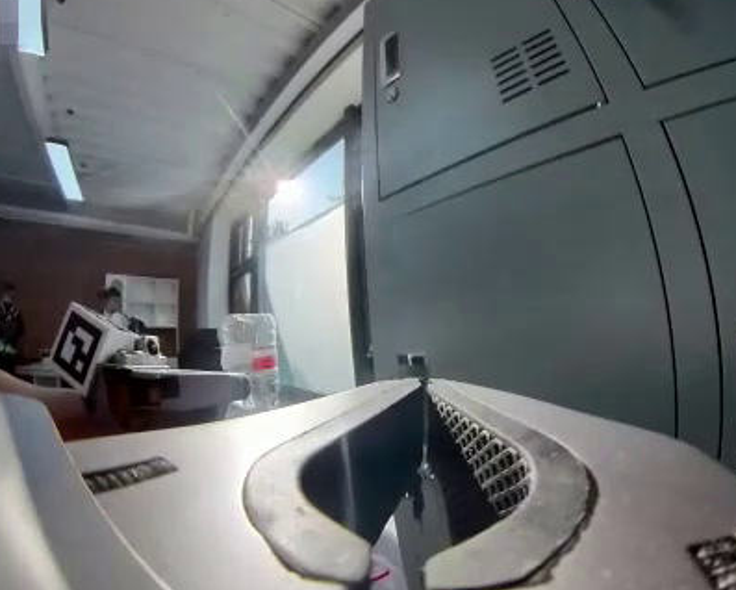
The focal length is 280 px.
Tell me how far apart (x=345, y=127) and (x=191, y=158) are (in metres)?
1.946

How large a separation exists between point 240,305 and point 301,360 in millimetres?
1586

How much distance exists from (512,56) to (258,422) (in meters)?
0.321

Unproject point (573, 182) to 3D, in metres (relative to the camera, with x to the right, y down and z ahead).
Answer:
(0.148, -0.078, 0.157)

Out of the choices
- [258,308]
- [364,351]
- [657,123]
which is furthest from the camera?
[258,308]

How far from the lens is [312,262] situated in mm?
2031

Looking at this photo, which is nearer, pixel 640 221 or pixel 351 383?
pixel 640 221

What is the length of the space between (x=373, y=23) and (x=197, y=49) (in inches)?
70.70

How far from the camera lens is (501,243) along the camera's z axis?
0.680 feet

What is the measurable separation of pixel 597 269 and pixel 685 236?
0.063 metres

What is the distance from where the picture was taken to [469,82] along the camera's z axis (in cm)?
22.0

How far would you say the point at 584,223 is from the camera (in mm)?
154

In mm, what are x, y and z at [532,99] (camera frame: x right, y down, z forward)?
(134, -164, 173)

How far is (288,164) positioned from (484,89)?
241.1 cm

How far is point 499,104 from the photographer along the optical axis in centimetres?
19.8

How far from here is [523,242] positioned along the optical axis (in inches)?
7.57

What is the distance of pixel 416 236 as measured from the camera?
280 millimetres

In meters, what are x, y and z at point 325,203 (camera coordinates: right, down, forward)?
(-0.310, -0.624, 1.904)

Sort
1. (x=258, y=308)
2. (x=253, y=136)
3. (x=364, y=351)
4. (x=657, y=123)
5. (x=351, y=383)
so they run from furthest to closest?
(x=258, y=308) > (x=253, y=136) > (x=351, y=383) > (x=364, y=351) > (x=657, y=123)

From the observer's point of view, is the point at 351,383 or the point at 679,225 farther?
the point at 351,383

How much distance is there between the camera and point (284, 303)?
2.418 metres

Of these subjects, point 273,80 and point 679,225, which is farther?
point 273,80

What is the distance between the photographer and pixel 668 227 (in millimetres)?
111
